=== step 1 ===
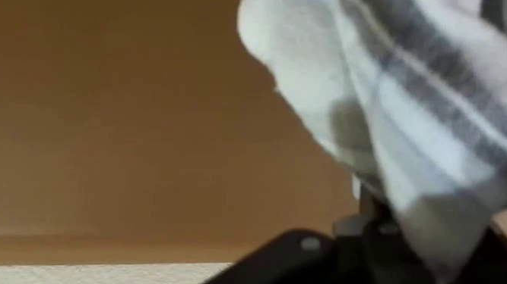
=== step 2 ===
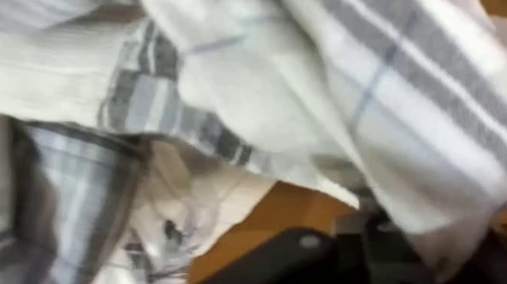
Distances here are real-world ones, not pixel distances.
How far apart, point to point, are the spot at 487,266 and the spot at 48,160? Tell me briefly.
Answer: The distance is about 17.4 centimeters.
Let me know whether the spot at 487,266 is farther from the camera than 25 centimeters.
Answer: No.
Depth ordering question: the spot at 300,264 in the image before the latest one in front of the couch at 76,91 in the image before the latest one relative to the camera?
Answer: Yes.
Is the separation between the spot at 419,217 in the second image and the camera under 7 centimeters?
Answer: No.
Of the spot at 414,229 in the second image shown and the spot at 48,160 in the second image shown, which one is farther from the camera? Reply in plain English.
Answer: The spot at 48,160 in the second image shown, by depth.
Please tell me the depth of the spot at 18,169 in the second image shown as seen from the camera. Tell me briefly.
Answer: Roughly 22.5 centimeters.
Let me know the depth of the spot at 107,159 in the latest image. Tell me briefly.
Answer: Roughly 22.6 centimeters.
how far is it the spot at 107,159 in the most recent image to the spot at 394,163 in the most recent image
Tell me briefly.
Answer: Estimated: 13.8 centimeters.
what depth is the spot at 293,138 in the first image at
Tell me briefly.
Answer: Somewhere near 60.2 centimeters.
